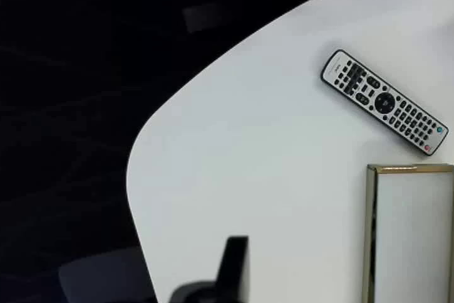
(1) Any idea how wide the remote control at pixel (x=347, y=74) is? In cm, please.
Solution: Approx. 4.8 cm
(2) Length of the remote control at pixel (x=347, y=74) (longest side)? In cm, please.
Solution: Approx. 20.5 cm
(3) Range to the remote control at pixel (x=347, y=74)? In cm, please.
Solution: Approx. 64.9 cm
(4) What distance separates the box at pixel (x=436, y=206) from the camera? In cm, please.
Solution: Approx. 67.0 cm
